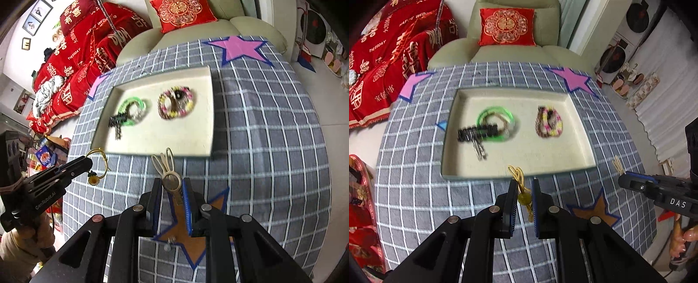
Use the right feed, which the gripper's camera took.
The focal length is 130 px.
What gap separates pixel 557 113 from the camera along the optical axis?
31.0 centimetres

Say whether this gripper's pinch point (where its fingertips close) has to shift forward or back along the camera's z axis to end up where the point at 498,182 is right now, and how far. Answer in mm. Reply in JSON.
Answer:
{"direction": "forward", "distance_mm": 97}

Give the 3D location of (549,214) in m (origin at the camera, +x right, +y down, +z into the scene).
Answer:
(0.015, 0.040, 0.074)

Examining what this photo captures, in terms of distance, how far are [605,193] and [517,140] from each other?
23.5 centimetres

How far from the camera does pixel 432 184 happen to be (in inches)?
7.70

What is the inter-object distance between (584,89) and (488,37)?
760 millimetres

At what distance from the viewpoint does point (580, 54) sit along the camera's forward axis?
0.932 metres

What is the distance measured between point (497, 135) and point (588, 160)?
0.657 ft

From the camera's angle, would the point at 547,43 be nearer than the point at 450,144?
No

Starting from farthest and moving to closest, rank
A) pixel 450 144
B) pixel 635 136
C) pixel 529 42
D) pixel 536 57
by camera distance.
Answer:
1. pixel 635 136
2. pixel 529 42
3. pixel 536 57
4. pixel 450 144

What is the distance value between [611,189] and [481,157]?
0.302m

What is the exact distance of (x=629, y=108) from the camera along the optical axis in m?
1.630

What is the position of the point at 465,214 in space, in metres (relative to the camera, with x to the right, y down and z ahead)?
(-0.100, 0.110, 0.189)

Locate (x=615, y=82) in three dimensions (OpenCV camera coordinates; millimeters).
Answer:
(1468, -1072, 1621)

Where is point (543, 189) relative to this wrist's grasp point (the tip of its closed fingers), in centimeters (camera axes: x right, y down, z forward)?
(3.3, 4.0, 10.7)

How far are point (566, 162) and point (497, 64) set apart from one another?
1.298ft

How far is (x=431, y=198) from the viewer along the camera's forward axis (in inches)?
7.26

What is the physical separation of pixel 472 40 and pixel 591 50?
1024mm

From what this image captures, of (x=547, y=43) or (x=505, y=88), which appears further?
(x=547, y=43)

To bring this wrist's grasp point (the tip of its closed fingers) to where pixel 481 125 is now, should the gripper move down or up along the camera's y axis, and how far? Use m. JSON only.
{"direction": "up", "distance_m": 0.080}

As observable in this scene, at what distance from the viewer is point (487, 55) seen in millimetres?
614

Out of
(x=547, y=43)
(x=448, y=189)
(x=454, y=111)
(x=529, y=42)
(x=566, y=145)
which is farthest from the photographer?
(x=547, y=43)

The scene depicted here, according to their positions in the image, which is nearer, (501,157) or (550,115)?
(501,157)

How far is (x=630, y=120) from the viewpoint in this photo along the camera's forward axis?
58.21 inches

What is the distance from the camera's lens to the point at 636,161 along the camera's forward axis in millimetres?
332

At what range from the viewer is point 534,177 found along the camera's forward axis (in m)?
0.245

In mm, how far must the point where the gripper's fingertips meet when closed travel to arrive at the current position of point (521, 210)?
109
